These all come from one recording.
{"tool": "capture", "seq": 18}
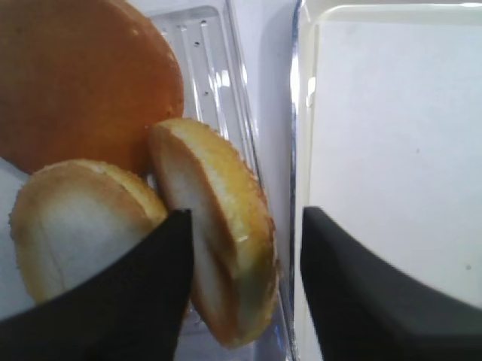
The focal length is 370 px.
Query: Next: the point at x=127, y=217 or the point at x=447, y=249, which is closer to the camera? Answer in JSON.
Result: {"answer": "point at x=127, y=217"}
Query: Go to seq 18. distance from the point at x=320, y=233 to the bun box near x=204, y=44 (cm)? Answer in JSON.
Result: {"answer_cm": 14}
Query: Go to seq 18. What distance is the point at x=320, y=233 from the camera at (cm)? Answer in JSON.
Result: {"answer_cm": 10}
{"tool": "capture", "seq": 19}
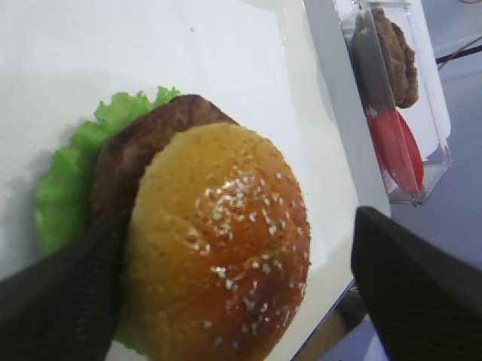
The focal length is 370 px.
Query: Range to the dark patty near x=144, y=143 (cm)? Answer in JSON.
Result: {"answer_cm": 14}
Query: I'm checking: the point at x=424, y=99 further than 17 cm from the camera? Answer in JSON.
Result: {"answer": true}
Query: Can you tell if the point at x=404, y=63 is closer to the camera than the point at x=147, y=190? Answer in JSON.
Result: {"answer": false}
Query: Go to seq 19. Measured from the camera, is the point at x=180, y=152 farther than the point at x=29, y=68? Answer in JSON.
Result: {"answer": false}
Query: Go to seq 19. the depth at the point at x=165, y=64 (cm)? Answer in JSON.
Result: {"answer_cm": 20}
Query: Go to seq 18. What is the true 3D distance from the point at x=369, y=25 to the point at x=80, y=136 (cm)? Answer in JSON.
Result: {"answer_cm": 16}
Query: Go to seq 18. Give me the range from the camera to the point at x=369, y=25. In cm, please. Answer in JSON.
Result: {"answer_cm": 20}
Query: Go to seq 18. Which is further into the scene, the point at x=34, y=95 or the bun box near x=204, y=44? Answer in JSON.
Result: {"answer": "bun box near x=204, y=44"}
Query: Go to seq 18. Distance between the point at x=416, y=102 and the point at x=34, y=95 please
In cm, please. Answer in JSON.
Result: {"answer_cm": 19}
